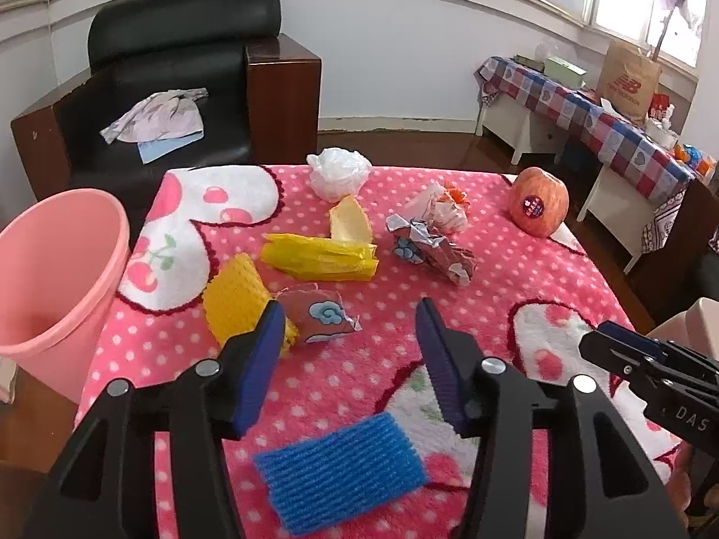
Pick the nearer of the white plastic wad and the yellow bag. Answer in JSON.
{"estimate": "yellow bag"}
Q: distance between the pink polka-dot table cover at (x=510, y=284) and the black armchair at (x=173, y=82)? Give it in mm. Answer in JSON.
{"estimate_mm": 1216}
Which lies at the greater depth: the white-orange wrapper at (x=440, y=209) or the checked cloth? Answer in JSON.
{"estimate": "checked cloth"}
